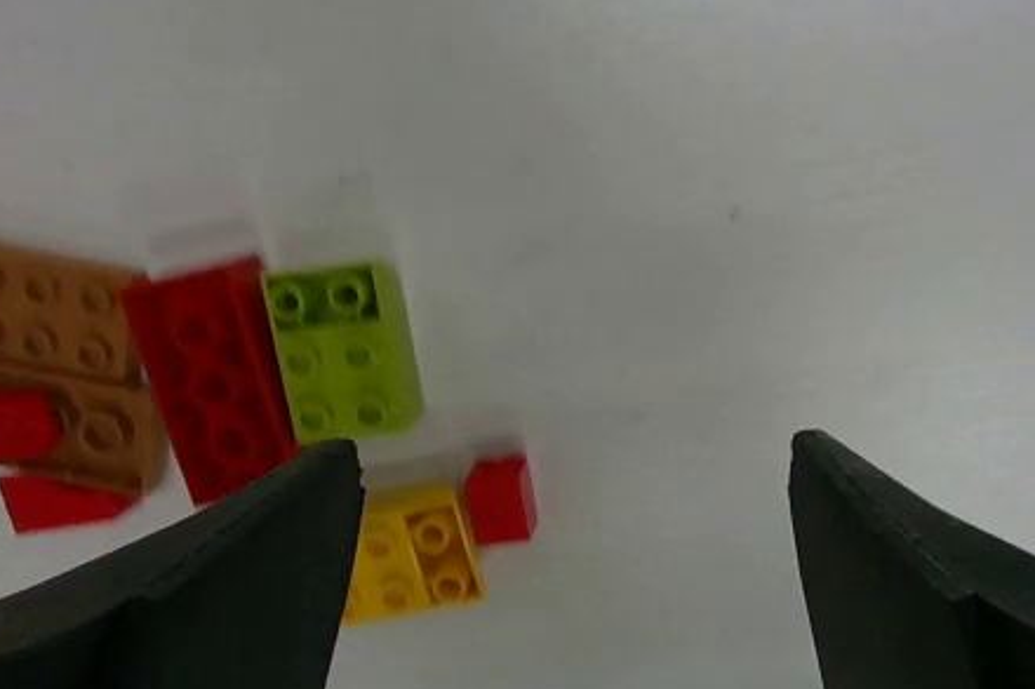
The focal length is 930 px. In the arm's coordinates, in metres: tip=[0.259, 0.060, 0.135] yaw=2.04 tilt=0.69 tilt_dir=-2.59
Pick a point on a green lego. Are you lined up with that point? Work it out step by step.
Green lego: at (344, 339)
Where the gripper would land if lowered vertically: (618, 326)
Error right in the image: about -0.070 m
Error up in the image: about 0.001 m
Image right, in the arm's axes = (cos(yaw), sin(yaw)) = (cos(2.04), sin(2.04)) = (-0.452, 0.892)
Image up, in the arm's axes = (-sin(yaw), cos(yaw)) = (-0.892, -0.452)
Move = error right * image right + error up * image up = -0.070 * (-0.452, 0.892) + 0.001 * (-0.892, -0.452) = (0.031, -0.063) m
New position = tip + move = (0.259, 0.060) + (0.031, -0.063) = (0.290, -0.003) m
Distance to move = sqrt(0.031^2 + (-0.063)^2) = 0.070 m
Lined up (within 0.02 m)? 0.070 >= 0.02, so no
